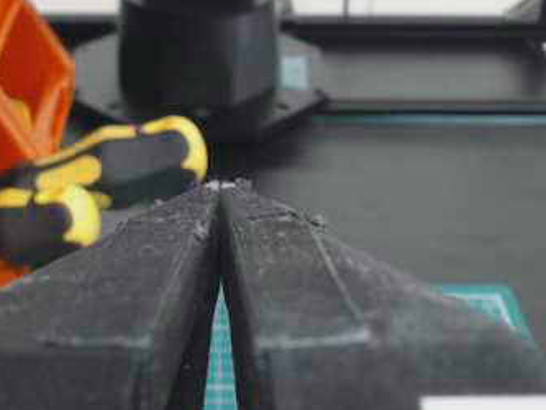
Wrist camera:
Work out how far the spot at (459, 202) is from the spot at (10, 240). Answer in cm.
Roughly 41.2 centimeters
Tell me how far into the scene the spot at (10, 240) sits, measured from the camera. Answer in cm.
Roughly 36.9 centimeters
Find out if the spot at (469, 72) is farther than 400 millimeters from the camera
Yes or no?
Yes
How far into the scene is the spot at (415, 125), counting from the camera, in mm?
Roughly 803 millimeters
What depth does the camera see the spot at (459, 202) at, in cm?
Roughly 71.6 centimeters
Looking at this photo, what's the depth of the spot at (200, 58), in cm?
Roughly 75.3 centimeters
